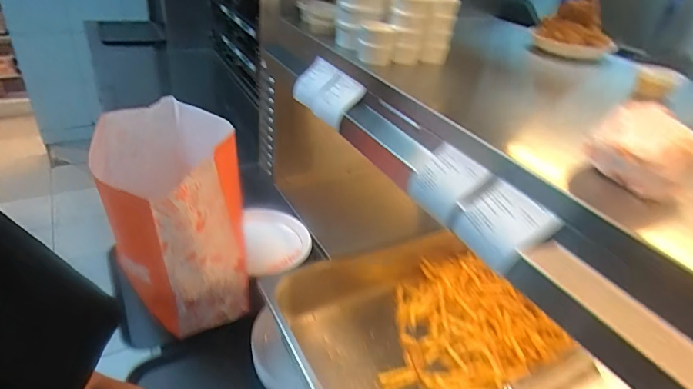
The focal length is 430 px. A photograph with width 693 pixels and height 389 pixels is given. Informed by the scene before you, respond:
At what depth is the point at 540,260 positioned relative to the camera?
16.91 inches

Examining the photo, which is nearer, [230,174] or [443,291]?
[230,174]

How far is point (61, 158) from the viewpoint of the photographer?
246.1 cm

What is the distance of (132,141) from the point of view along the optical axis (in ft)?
2.317

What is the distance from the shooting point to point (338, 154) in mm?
1205

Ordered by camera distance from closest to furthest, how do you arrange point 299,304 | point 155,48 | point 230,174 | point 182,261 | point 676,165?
1. point 676,165
2. point 182,261
3. point 230,174
4. point 299,304
5. point 155,48

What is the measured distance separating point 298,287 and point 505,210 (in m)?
0.409

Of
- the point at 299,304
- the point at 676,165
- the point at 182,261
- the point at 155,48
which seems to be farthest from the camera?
the point at 155,48

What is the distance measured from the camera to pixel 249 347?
0.683 metres

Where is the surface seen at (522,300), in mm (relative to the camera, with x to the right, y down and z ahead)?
(319, 192, 787)

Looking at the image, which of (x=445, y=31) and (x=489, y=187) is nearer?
(x=489, y=187)

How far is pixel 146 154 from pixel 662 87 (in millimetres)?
887

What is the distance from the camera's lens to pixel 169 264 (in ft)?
2.003

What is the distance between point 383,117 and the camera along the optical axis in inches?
25.66

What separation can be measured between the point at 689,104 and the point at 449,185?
579mm

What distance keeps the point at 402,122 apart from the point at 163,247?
37.6 centimetres

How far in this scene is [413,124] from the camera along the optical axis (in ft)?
1.989

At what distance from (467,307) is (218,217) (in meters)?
0.454

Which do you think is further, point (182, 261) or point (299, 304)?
point (299, 304)

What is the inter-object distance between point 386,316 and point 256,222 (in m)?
0.382

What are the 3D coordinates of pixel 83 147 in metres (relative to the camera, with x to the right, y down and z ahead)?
(-1.414, -0.251, 2.336)

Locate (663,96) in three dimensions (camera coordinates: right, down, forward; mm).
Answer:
(561, -174, 769)

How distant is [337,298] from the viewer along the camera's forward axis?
0.781m
